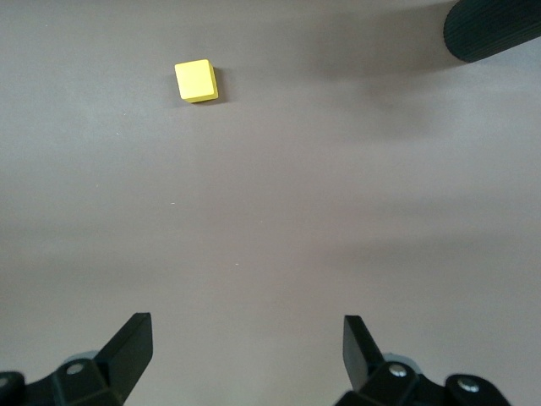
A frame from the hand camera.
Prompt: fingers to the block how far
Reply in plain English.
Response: I'd put it at 0.401 m.

